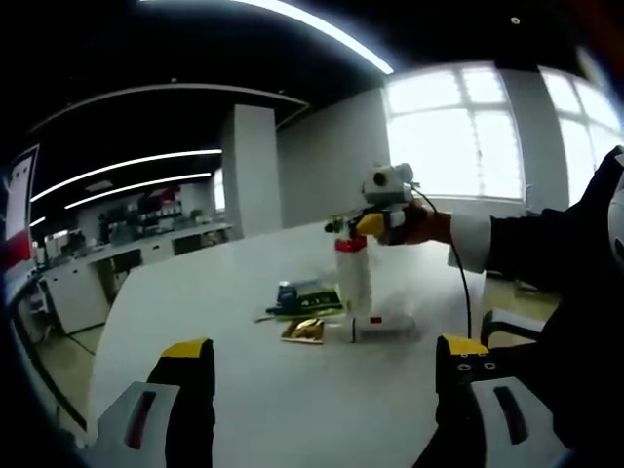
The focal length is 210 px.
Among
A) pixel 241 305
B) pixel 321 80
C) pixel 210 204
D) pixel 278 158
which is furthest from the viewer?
pixel 210 204

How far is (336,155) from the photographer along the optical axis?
119.34 inches

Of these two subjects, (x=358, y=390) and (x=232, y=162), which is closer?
(x=358, y=390)

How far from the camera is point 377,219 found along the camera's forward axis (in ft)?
0.851

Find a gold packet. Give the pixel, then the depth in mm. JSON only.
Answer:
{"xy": [304, 331], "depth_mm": 292}

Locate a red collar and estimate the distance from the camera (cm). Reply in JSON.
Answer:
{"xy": [351, 245], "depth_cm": 26.6}

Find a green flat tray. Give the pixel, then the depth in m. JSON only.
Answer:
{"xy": [318, 304], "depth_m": 0.364}

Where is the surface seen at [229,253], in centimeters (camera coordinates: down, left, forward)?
(3.0, 40.5, 84.2)

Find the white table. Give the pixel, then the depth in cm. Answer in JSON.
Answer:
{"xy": [194, 292], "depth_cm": 45.0}

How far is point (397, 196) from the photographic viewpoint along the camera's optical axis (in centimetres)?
32.3

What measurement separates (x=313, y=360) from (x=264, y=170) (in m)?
3.080

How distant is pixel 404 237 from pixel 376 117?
2.797 metres

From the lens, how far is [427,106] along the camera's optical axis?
6.288ft

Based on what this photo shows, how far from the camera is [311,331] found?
28.9cm

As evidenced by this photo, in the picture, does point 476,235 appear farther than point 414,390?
Yes

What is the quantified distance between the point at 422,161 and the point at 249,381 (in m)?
2.704

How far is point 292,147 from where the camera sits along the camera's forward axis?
365.6cm

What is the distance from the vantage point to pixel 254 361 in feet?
0.759

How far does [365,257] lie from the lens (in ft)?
0.919

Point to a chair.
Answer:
(507,325)

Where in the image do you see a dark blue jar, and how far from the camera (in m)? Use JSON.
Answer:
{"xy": [287, 292], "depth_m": 0.424}

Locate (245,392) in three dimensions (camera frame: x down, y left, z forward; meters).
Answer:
(0.164, 0.086, 0.178)

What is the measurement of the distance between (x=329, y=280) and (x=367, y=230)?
24.7 cm
